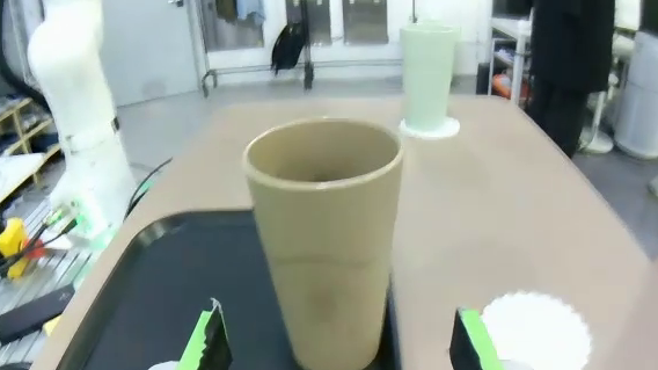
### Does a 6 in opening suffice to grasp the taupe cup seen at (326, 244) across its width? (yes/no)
Yes.

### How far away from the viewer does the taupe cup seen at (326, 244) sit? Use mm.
203 mm.

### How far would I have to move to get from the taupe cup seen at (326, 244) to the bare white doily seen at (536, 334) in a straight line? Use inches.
8.1 in.

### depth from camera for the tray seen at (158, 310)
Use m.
0.333 m.

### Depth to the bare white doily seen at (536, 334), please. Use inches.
11.7 in.

